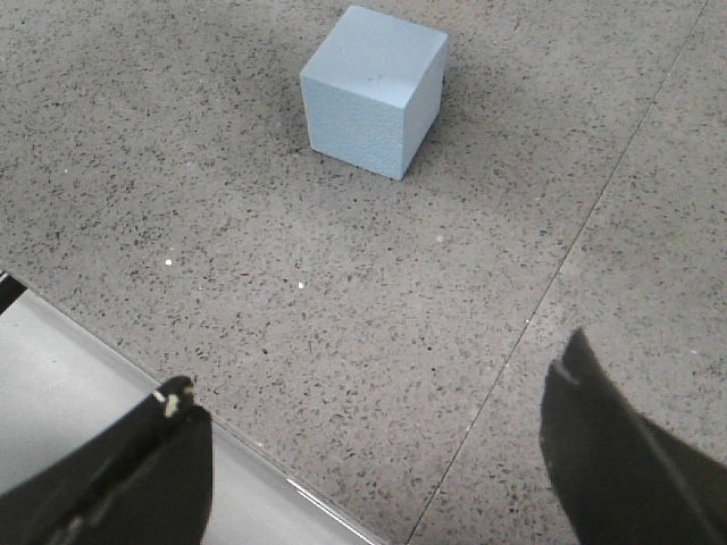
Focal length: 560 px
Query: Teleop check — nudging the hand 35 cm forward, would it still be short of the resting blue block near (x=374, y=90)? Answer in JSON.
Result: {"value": false}
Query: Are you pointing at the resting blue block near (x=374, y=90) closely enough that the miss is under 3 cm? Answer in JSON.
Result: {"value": false}
